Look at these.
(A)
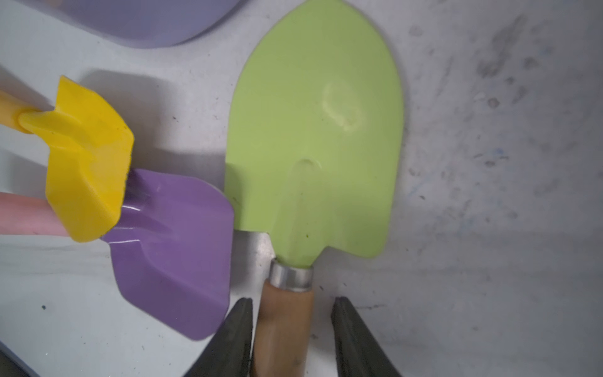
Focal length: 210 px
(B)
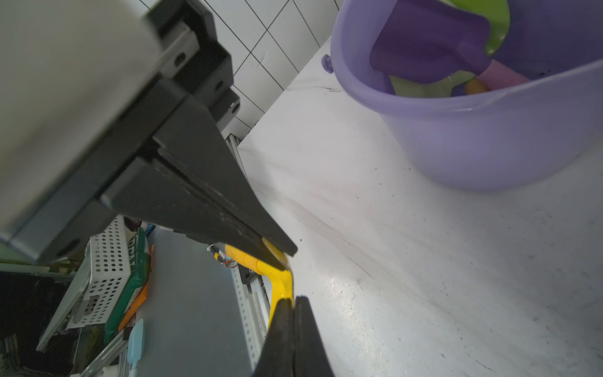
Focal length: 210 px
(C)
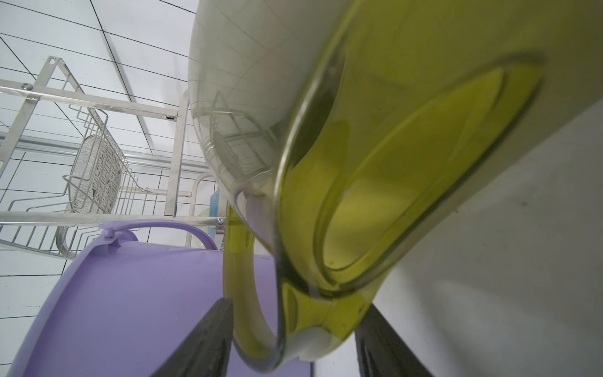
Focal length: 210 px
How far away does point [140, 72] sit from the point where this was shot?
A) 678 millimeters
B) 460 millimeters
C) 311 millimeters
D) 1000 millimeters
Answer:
B)
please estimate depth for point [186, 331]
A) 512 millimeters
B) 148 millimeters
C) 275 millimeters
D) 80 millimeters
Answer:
B)
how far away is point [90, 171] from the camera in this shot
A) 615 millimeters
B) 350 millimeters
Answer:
B)
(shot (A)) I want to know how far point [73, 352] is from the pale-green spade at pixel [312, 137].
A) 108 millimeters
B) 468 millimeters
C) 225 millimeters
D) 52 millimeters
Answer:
C)
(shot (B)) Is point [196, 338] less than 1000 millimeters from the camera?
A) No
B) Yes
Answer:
B)
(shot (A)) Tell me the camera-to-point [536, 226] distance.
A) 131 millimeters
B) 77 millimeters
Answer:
B)
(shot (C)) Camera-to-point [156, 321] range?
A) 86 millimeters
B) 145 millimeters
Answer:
B)
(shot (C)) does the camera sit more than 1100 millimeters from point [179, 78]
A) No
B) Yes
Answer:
A)
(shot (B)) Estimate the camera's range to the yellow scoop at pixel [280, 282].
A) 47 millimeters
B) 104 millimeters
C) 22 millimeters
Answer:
B)
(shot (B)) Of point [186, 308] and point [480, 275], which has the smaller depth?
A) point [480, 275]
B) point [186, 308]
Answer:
A)
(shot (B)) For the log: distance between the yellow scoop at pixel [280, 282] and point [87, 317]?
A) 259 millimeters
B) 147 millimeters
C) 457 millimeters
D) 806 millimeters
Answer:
D)
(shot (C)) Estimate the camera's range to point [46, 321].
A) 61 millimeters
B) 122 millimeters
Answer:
B)
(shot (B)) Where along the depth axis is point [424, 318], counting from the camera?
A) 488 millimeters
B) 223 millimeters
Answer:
B)
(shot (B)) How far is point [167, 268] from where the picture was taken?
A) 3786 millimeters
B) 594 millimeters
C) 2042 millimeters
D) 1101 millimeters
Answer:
B)
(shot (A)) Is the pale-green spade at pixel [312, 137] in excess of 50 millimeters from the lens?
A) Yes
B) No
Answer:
A)
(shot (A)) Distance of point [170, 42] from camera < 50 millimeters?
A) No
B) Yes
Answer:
A)
